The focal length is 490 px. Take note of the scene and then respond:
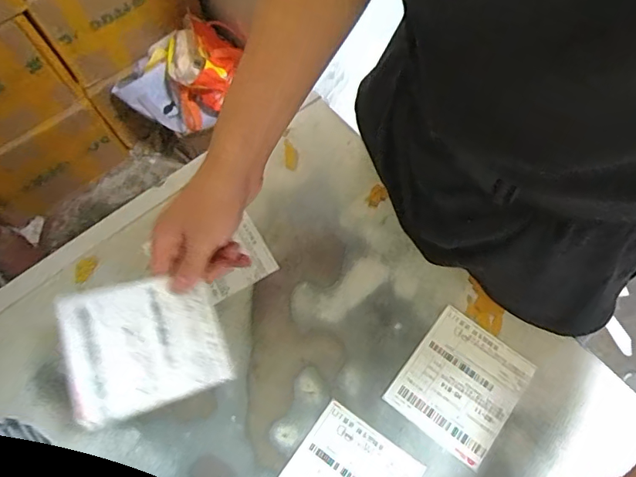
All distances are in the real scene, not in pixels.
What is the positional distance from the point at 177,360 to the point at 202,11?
42.12 inches

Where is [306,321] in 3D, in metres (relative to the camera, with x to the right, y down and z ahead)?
(-0.011, 0.083, 0.486)

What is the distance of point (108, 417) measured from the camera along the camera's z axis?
377 millimetres

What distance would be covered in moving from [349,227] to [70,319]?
27.4 centimetres

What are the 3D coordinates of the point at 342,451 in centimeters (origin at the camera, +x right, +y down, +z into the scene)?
(2.2, 18.9, 43.1)

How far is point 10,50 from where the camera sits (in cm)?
108.3

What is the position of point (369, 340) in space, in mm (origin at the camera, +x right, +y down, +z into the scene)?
(50, 99, 469)

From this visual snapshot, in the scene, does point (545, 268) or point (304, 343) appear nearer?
point (545, 268)

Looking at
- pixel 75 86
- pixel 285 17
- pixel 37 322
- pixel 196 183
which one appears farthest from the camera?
pixel 75 86

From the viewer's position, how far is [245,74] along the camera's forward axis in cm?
37.2

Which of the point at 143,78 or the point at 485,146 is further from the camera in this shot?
the point at 143,78

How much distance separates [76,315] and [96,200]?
1.156m

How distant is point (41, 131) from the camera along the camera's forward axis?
1.244 metres

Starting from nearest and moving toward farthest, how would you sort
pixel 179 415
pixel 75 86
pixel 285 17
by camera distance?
1. pixel 285 17
2. pixel 179 415
3. pixel 75 86

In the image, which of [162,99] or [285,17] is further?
[162,99]

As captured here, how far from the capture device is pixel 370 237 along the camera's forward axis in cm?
51.6

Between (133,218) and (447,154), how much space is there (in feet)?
1.181

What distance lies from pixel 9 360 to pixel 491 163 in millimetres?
491

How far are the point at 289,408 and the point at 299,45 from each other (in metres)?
0.313

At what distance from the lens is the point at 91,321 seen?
1.306ft

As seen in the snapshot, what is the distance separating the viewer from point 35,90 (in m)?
1.174

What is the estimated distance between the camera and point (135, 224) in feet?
1.789

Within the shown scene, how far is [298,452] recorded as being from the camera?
0.432 metres
